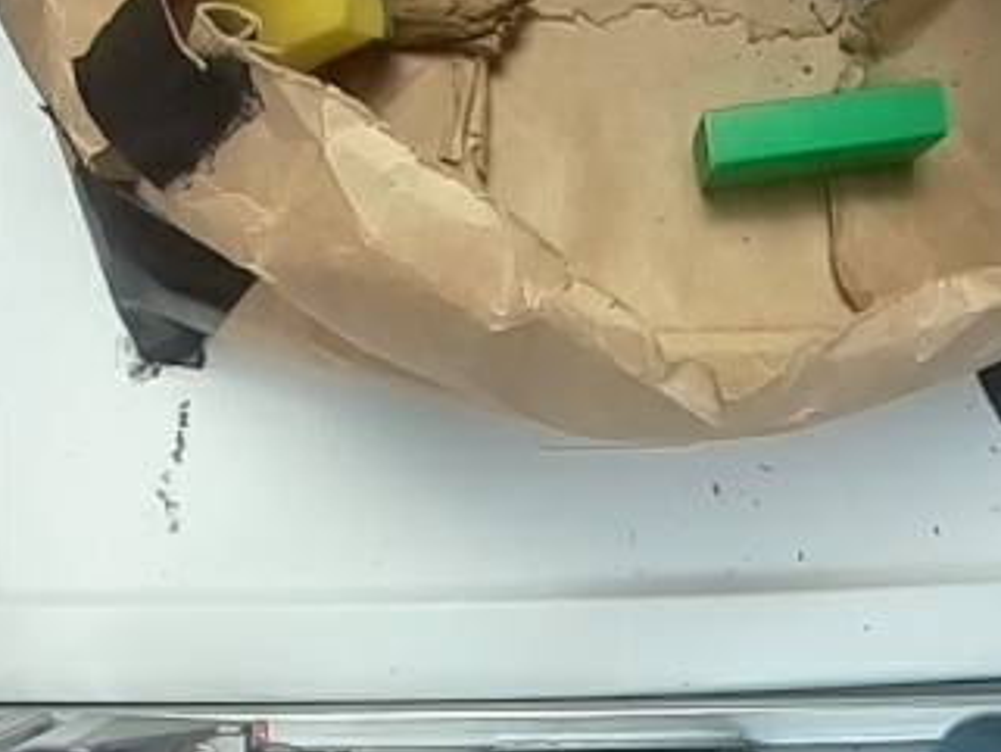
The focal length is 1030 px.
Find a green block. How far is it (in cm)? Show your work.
Location: (862, 126)
Endpoints: (695, 152), (945, 118)
Size in pixels = √((945 − 695)² + (152 − 118)²) = 252 px
True size ≈ 6.4 cm
Depth = focal length × true size / size in pixels = 1030 × 6.4 / 252 = 26.2 cm
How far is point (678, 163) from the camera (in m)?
0.287
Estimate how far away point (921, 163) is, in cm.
28.4
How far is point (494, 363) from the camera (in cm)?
17.3
